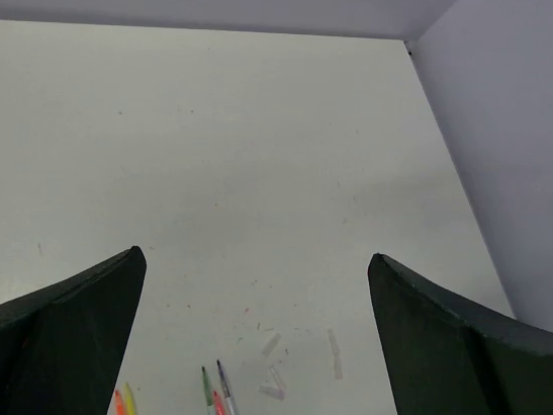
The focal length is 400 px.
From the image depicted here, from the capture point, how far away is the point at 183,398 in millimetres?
464

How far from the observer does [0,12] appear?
1.703 ft

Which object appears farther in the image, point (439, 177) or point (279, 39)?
point (439, 177)

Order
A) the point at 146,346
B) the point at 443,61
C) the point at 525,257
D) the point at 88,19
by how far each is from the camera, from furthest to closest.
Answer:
the point at 443,61, the point at 525,257, the point at 88,19, the point at 146,346

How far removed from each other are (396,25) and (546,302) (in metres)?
0.60

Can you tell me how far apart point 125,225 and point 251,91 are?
29.9 centimetres

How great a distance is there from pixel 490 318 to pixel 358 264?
54.7 cm

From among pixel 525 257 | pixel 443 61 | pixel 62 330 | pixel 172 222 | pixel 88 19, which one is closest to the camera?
pixel 62 330

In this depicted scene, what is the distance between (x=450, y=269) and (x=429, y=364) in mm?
669

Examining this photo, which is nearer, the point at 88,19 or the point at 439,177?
the point at 88,19

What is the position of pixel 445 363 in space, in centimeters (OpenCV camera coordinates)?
(3.7, 3.4, 8.6)

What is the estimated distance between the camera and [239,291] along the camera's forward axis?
1.751 ft

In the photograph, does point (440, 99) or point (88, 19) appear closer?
point (88, 19)

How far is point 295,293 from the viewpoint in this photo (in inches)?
22.28

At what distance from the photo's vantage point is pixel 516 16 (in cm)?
69.4

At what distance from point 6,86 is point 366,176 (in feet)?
1.79

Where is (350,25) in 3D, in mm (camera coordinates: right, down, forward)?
(142, -350, 766)

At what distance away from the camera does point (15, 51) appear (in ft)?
1.69

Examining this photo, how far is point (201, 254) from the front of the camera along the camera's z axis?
529mm

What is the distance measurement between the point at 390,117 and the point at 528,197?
28.8 cm

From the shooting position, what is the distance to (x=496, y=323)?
0.277 ft

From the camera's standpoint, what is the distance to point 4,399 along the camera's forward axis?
72mm

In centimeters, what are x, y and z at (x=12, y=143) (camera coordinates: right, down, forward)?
(-32.4, -7.9, 47.8)
